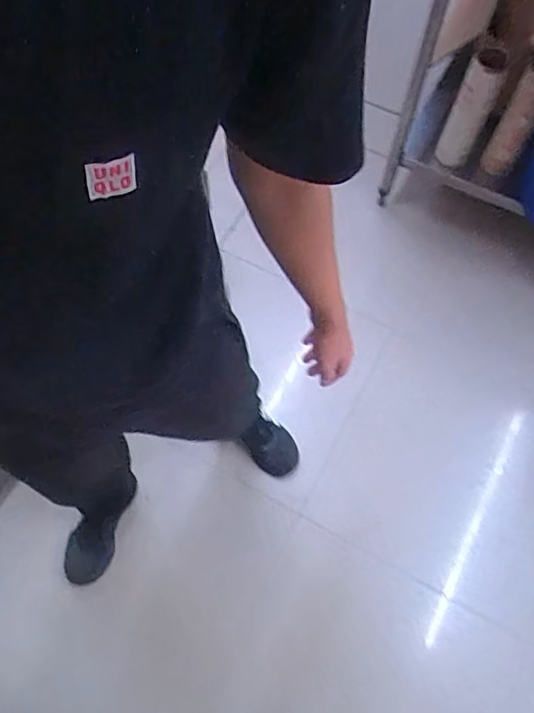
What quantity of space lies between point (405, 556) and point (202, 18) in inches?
52.14

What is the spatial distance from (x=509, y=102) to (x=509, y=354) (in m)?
0.660

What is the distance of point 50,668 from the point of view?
129.6cm

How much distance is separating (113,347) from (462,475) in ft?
3.646

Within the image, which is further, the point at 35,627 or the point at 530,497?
the point at 530,497

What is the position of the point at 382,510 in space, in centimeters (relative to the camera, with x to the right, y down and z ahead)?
(30.9, 41.2, 146.5)

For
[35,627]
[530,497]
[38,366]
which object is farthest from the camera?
[530,497]

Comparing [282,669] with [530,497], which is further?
[530,497]

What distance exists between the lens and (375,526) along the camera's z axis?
145.7 centimetres

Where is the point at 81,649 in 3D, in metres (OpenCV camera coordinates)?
(-0.448, 0.710, 1.323)

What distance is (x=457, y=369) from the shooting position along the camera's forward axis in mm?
1591

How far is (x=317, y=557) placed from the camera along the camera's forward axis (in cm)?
143.4

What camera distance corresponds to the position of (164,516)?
1461 mm

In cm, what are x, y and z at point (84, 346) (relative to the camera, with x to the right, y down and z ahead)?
(-20.8, -1.1, 62.2)

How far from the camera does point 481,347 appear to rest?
1.609m

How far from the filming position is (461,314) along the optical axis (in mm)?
1621

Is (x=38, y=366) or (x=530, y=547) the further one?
(x=530, y=547)

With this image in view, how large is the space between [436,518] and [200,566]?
634mm

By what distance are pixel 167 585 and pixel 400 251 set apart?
4.004 feet

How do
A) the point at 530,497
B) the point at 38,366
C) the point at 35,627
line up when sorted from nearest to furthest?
the point at 38,366 < the point at 35,627 < the point at 530,497

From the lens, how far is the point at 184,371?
690 mm

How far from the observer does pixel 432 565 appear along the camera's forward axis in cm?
141.4

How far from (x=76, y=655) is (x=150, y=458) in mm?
496
